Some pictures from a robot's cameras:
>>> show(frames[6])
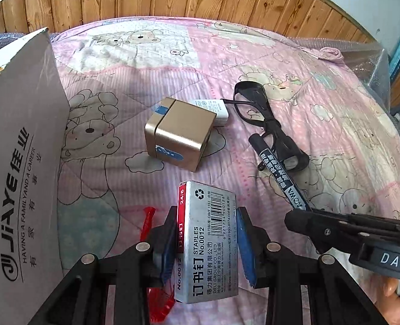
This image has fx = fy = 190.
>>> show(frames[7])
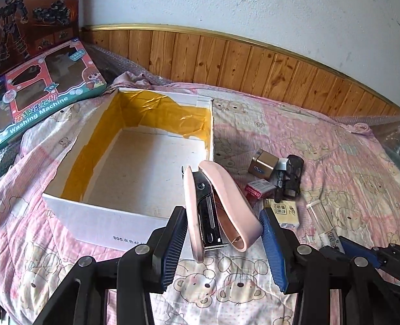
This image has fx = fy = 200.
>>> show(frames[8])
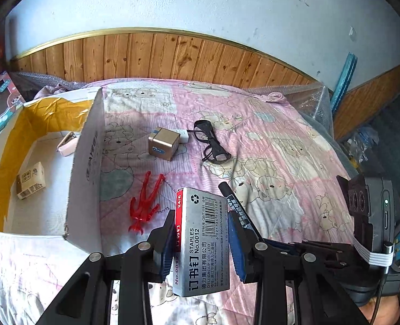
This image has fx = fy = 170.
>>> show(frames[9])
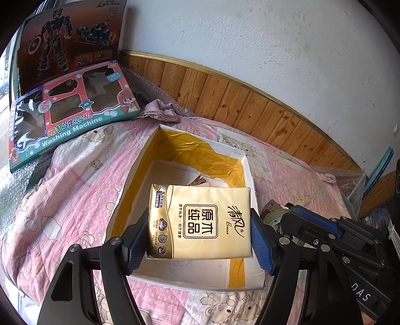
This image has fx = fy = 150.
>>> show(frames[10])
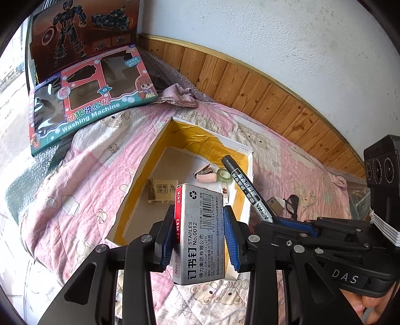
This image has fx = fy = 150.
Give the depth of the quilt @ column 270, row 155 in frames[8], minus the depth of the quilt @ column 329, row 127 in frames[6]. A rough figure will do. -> 170 millimetres
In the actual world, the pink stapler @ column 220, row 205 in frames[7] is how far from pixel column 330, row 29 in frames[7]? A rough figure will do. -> 796 millimetres
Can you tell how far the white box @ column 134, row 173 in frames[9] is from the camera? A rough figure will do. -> 265 millimetres
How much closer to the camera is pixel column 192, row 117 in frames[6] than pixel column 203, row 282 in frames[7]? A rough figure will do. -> 100 millimetres
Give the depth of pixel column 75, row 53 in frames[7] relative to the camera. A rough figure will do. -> 523 millimetres
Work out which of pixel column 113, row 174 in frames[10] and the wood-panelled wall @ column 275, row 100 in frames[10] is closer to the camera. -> pixel column 113, row 174 in frames[10]
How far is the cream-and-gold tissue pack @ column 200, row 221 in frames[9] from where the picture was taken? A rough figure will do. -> 96 millimetres
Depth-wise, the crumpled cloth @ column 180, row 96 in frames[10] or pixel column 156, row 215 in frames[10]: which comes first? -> pixel column 156, row 215 in frames[10]
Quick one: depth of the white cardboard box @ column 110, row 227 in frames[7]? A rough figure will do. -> 228 millimetres
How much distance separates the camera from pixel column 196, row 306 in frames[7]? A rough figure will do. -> 232 millimetres
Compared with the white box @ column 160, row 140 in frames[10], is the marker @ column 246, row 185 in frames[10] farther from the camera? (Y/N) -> N
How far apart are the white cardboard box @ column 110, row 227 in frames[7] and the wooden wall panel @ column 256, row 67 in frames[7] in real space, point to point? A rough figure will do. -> 694 millimetres
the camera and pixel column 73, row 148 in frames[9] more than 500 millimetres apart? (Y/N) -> N
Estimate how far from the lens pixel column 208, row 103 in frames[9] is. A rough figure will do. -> 622 millimetres
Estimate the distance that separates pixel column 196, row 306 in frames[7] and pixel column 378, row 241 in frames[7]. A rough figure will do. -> 456 millimetres
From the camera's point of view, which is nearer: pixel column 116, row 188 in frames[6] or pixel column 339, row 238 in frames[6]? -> pixel column 339, row 238 in frames[6]
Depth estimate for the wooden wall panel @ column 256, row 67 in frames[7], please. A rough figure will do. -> 661 millimetres
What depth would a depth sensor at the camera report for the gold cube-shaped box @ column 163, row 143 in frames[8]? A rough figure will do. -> 317 millimetres
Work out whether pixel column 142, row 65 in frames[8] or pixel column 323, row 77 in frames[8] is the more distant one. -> pixel column 323, row 77 in frames[8]
